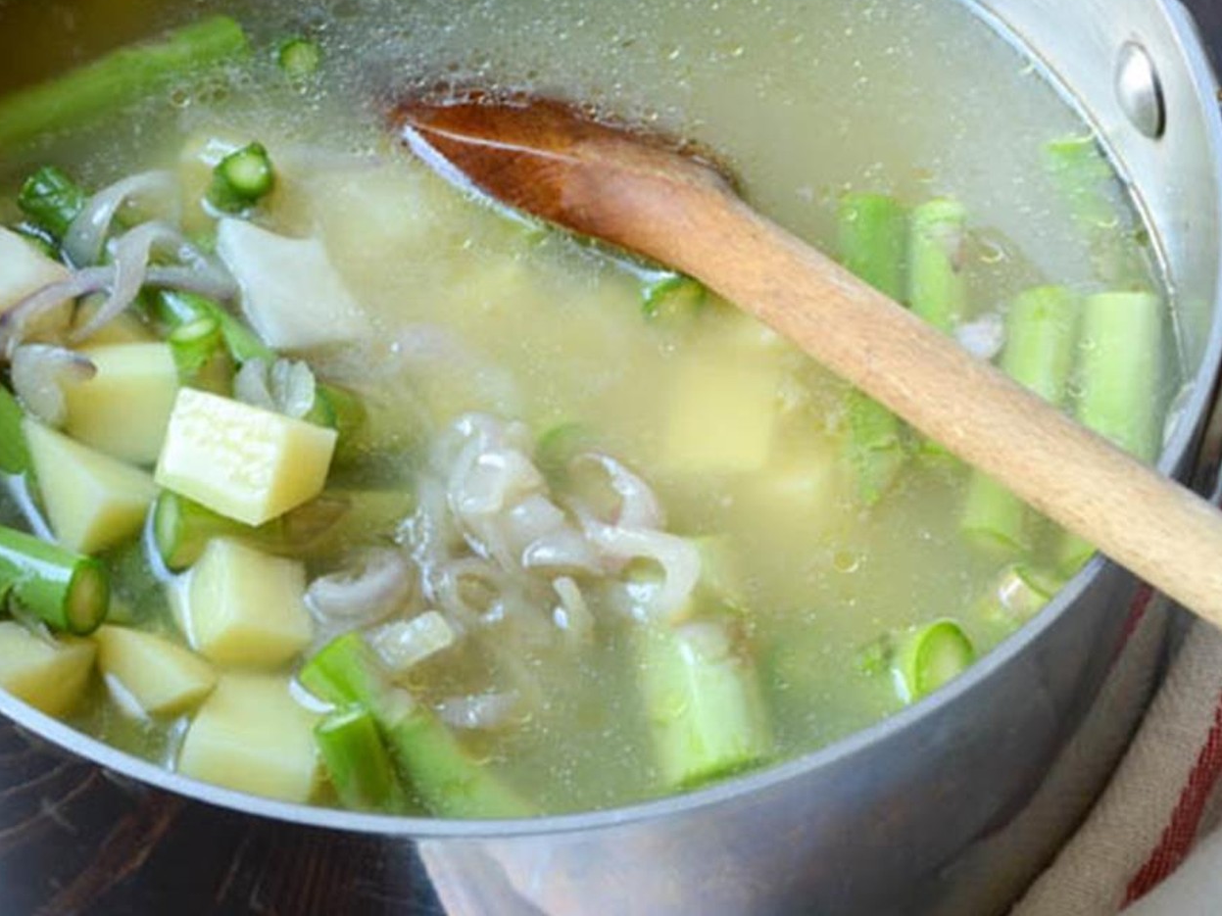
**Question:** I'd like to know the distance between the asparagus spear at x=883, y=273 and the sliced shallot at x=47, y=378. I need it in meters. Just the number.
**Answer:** 0.136

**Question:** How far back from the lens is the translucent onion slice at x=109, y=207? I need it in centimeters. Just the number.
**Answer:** 55.0

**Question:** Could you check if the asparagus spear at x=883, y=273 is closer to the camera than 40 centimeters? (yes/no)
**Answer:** no

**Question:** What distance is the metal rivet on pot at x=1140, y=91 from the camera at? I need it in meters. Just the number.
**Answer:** 0.560

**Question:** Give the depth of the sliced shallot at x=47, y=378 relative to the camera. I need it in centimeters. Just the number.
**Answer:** 52.3

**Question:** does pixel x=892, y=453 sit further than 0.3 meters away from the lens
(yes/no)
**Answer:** yes

